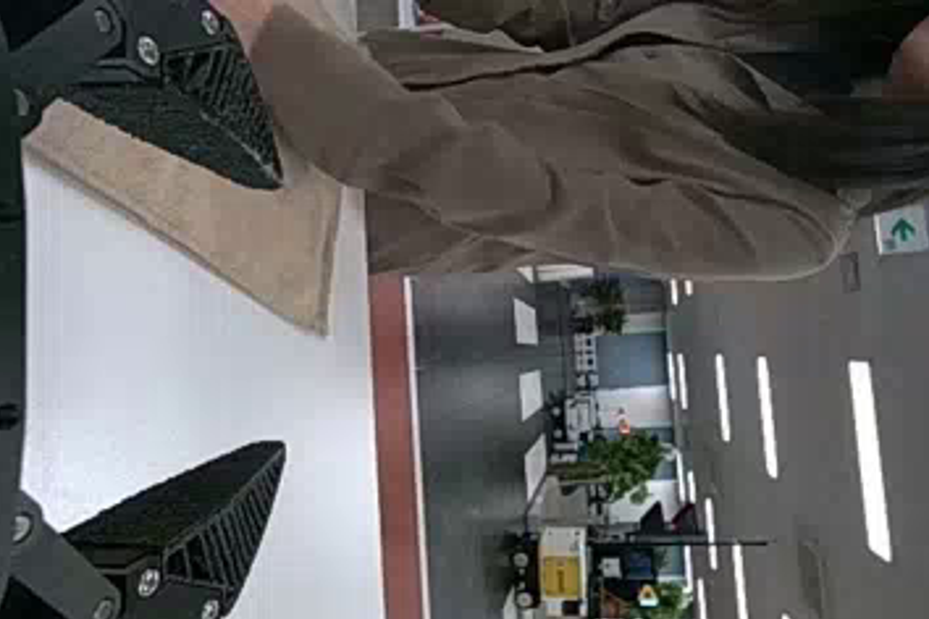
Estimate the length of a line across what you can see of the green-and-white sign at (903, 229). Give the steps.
True span ≈ 22.4 cm
Edge pixels: (878, 233), (927, 226)
Span in the image = √((927 − 878)² + (233 − 226)²) = 49 px
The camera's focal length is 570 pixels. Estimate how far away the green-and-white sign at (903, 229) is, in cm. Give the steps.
Distance = focal length × true span / span in the image = 570 × 22.4 / 49 = 260.6 cm
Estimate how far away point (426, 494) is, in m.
3.276
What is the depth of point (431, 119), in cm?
48.1
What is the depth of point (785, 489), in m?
5.527
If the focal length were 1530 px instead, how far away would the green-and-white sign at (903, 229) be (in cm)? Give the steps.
Distance = focal length × true span / span in the image = 1530 × 22.4 / 49 = 699.4 cm
